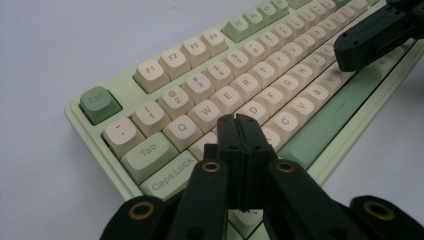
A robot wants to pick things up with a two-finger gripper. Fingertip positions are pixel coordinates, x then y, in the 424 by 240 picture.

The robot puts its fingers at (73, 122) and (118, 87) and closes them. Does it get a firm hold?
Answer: Yes

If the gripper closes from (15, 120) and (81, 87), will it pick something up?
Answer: No

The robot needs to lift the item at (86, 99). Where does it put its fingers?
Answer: [[66, 120], [124, 86]]

